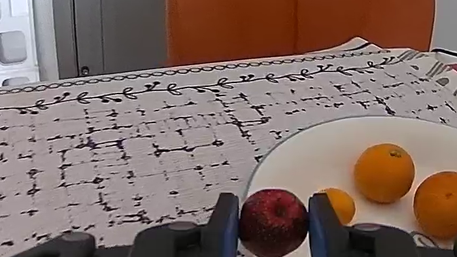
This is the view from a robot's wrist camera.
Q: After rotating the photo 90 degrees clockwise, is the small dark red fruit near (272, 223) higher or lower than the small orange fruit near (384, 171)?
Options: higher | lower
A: higher
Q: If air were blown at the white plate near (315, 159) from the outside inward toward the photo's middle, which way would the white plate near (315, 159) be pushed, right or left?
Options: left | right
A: left
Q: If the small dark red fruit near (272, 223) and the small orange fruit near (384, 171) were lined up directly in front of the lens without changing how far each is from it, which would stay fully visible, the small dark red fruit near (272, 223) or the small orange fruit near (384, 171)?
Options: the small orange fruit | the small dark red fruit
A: the small dark red fruit
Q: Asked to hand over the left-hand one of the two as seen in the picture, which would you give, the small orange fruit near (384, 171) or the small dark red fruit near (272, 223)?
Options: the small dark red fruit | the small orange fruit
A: the small dark red fruit
